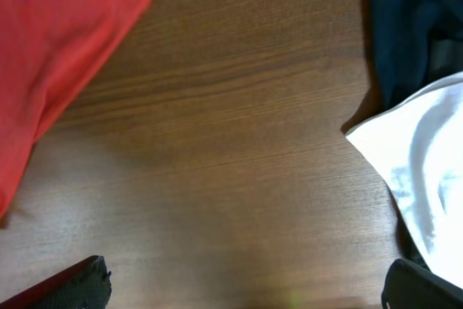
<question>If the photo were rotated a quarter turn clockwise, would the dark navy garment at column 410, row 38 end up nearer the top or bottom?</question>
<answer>bottom</answer>
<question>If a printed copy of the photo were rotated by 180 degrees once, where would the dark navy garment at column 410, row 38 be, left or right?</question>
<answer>left</answer>
